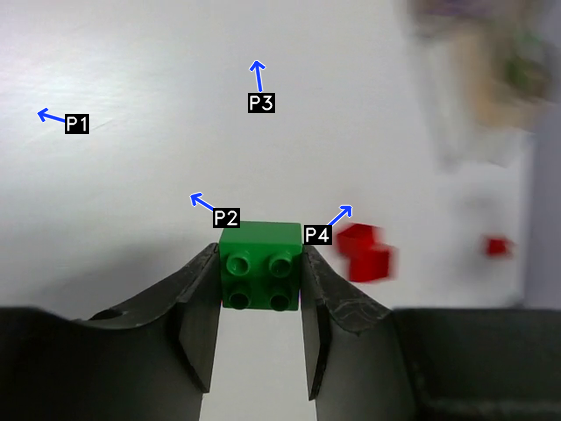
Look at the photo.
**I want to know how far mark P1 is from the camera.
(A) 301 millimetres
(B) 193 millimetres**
B

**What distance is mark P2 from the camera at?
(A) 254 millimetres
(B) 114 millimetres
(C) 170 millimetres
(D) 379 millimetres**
A

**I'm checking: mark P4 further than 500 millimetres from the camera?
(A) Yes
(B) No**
B

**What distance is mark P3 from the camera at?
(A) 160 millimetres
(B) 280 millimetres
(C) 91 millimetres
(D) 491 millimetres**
B

